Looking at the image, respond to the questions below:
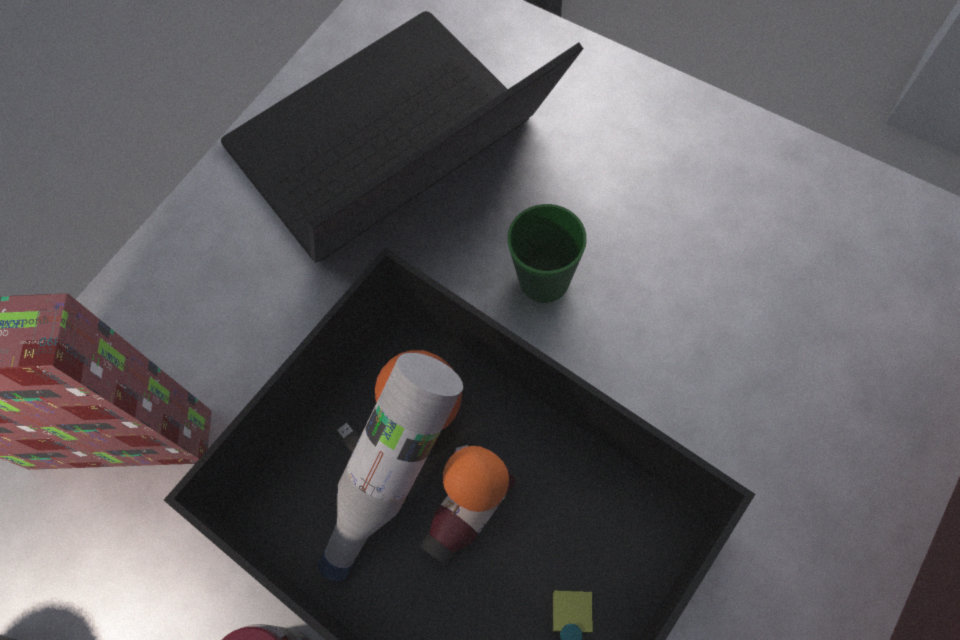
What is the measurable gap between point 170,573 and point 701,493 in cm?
51.2

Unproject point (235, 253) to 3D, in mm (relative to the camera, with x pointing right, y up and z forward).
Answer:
(-278, 76, 920)

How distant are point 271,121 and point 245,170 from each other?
0.240 feet

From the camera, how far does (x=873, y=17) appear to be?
2.099m

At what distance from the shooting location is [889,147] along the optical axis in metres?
1.943

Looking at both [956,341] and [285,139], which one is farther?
[285,139]

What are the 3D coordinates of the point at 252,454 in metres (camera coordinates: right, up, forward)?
(-0.218, -0.129, 0.774)

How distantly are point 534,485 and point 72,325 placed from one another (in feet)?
1.439

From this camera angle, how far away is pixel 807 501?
78.1 cm

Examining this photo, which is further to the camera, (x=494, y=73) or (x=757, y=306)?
(x=494, y=73)

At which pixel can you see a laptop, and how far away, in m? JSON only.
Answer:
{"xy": [380, 130], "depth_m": 0.963}

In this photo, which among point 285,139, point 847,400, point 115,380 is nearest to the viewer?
point 115,380

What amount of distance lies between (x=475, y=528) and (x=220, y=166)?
0.533 m

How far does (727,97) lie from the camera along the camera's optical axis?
0.971 m

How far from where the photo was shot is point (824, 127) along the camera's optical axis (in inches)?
77.73

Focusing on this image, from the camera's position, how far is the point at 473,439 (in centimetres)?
81.9

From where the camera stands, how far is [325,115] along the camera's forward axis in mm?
975

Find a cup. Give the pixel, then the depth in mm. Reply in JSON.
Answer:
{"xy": [546, 250], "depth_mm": 880}

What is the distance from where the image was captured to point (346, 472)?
70.9 cm
